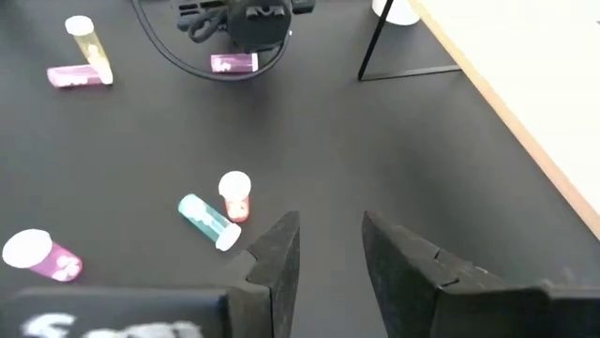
Q: To slide the white round cap at 28,247 away from the centre of the photo, which side of it should you push on, right or left?
A: Right.
Q: If a curtain were drawn across the photo starting from the left edge, would the yellow bottle at 78,23 be hidden before the centre is?
A: Yes.
Q: If we cropped this photo down to only its left half, would the yellow bottle at 78,23 still be in it?
A: Yes.
Q: To push the white round cap at 28,247 off the nearer of the photo's left and right edges, which side of it do I poke, right or left?
A: Right.
Q: If the camera were focused on the yellow bottle at 78,23, would switching to the white round cap at 28,247 mean focusing farther away?
A: No.
